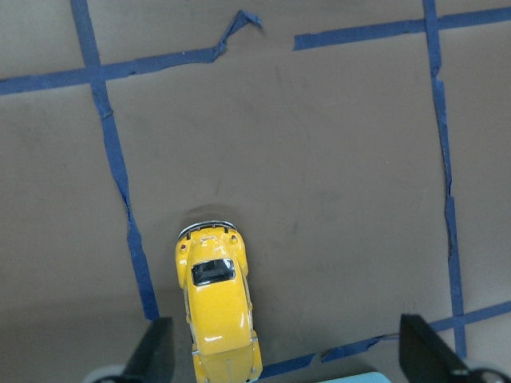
**Relative to the gripper's current aim, how far over and up or down is the yellow beetle car? (Unit: centimeters)**
Move 4.2 centimeters to the left and 0.3 centimeters up to align with the yellow beetle car.

**tcp to the yellow beetle car along the approach axis, how far
(Unit: centimeters)**
That'd be 7.9 centimeters.

